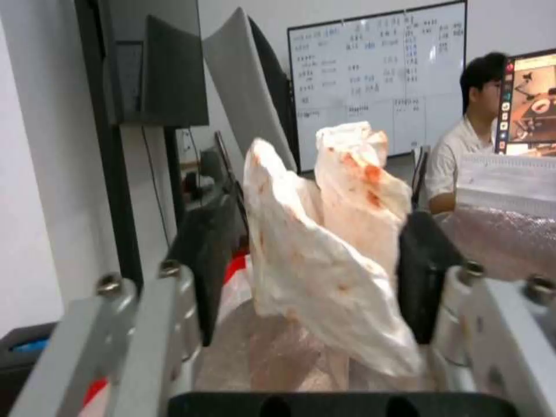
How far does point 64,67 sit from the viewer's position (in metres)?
0.671

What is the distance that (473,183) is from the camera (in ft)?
0.739

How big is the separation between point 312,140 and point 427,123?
117.6cm

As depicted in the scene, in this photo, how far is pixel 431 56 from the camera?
2602mm

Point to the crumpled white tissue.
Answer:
(330,248)

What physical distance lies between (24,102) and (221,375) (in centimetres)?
64.2

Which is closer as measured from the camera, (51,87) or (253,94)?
(51,87)

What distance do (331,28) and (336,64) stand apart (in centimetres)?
23.9

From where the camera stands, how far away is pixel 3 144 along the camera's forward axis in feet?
1.845

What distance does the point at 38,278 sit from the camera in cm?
60.8

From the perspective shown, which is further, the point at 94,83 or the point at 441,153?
the point at 441,153

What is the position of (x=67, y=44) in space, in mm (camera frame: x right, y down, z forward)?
(-521, -303, 685)

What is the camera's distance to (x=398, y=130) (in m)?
2.754

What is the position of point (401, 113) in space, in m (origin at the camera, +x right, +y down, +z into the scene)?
(1.187, -0.691, 2.733)

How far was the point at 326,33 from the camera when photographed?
8.267ft

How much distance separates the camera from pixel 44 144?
1.980ft

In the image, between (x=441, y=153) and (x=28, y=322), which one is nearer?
(x=28, y=322)

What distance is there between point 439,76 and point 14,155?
9.983 ft
